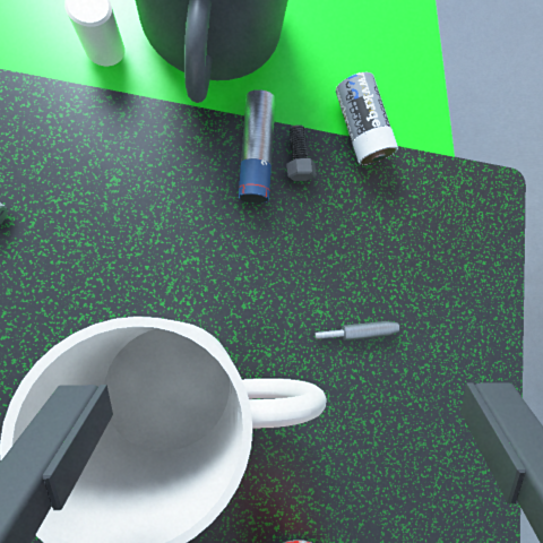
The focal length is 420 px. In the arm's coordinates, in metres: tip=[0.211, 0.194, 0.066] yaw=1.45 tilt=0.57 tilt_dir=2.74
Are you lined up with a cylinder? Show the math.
Cylinder: pixel (96, 29)
Spot straight below the gripper: (247, 359)
Error right in the image ≈ -0.086 m
Error up in the image ≈ 0.174 m
Image right, in the arm's axes = (cos(yaw), sin(yaw)) = (cos(1.45), sin(1.45)) = (0.121, 0.993)
Image up, in the arm's axes = (-sin(yaw), cos(yaw)) = (-0.993, 0.121)
Move = error right × image right + error up × image up = -0.086 × (0.121, 0.993) + 0.174 × (-0.993, 0.121) = (-0.183, -0.064) m
Target = tip + move = (0.211, 0.194) + (-0.183, -0.064) = (0.028, 0.130) m
Length of the move = √((-0.183)² + (-0.064)²) = 0.194 m
Lined up (within 0.02 m)? 0.194 ≥ 0.02, so no
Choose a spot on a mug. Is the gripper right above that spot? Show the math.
Mug: pixel (156, 429)
Spot straight below the gripper: (247, 359)
Error right in the image ≈ -0.048 m
Error up in the image ≈ -0.036 m
Image right, in the arm's axes = (cos(yaw), sin(yaw)) = (cos(1.45), sin(1.45)) = (0.121, 0.993)
Image up, in the arm's axes = (-sin(yaw), cos(yaw)) = (-0.993, 0.121)
Move = error right × image right + error up × image up = -0.048 × (0.121, 0.993) + (-0.036) × (-0.993, 0.121) = (0.030, -0.052) m
Target = tip + move = (0.211, 0.194) + (0.030, -0.052) = (0.241, 0.142) m
Length of the move = √(0.030² + (-0.052)²) = 0.060 m
Lined up (within 0.02 m)? 0.060 ≥ 0.02, so no
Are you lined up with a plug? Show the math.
Plug: pixel (362, 330)
Spot straight below the gripper: (247, 359)
Error right in the image ≈ 0.068 m
Error up in the image ≈ 0.017 m
Image right, in the arm's axes = (cos(yaw), sin(yaw)) = (cos(1.45), sin(1.45)) = (0.121, 0.993)
Image up, in the arm's axes = (-sin(yaw), cos(yaw)) = (-0.993, 0.121)
Move = error right × image right + error up × image up = 0.068 × (0.121, 0.993) + 0.017 × (-0.993, 0.121) = (-0.009, 0.070) m
Target = tip + move = (0.211, 0.194) + (-0.009, 0.070) = (0.202, 0.264) m
Length of the move = √((-0.009)² + 0.070²) = 0.071 m
Lined up (within 0.02 m)? 0.071 ≥ 0.02, so no
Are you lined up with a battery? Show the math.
Battery: pixel (257, 146)
Spot straight below the gripper: (247, 359)
Error right in the image ≈ 0.002 m
Error up in the image ≈ 0.124 m
Image right, in the arm's axes = (cos(yaw), sin(yaw)) = (cos(1.45), sin(1.45)) = (0.121, 0.993)
Image up, in the arm's axes = (-sin(yaw), cos(yaw)) = (-0.993, 0.121)
Move = error right × image right + error up × image up = 0.002 × (0.121, 0.993) + 0.124 × (-0.993, 0.121) = (-0.123, 0.017) m
Target = tip + move = (0.211, 0.194) + (-0.123, 0.017) = (0.088, 0.211) m
Length of the move = √((-0.123)² + 0.017²) = 0.124 m
Lined up (within 0.02 m)? 0.124 ≥ 0.02, so no
